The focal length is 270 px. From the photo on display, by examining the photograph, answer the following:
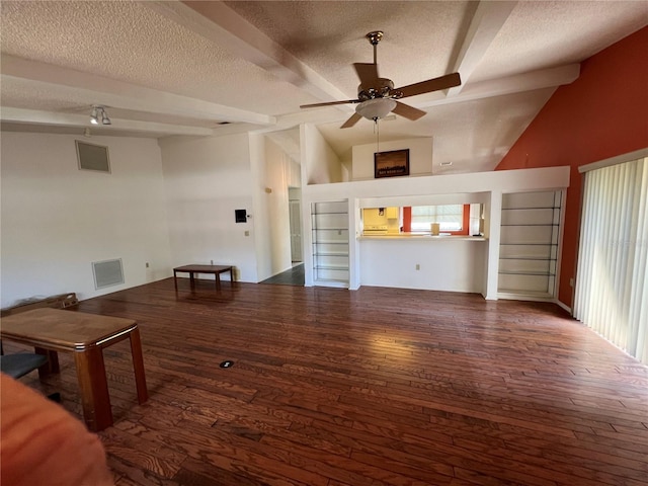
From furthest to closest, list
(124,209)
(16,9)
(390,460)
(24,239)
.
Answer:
1. (124,209)
2. (24,239)
3. (16,9)
4. (390,460)

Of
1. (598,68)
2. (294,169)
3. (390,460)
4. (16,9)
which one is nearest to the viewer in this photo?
(390,460)

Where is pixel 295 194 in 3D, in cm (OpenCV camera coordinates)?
(-90, -149, 830)

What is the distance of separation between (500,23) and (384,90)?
1.10 meters

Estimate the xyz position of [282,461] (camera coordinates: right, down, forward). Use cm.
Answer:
(-25, 135, 165)

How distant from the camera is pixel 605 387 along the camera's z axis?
2.26 m

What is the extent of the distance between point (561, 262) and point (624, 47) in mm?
2733

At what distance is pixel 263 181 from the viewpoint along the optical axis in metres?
6.22

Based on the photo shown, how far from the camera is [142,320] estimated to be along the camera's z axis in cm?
398

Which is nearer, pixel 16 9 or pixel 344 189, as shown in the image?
pixel 16 9

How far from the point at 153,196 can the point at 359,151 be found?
5.04m

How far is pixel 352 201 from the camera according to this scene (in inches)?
201

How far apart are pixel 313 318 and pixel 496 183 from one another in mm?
3564

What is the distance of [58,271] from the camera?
4.77m

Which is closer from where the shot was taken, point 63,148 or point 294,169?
point 63,148

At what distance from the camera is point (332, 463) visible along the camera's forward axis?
5.34ft

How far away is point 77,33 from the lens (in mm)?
2363

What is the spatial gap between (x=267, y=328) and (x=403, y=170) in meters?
4.56

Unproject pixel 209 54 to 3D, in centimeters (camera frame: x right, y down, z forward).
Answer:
(-123, -202, 287)

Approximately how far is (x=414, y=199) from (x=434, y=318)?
85.5 inches

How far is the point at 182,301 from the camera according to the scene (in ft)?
16.0

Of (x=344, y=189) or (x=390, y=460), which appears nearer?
(x=390, y=460)

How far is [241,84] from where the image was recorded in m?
3.66
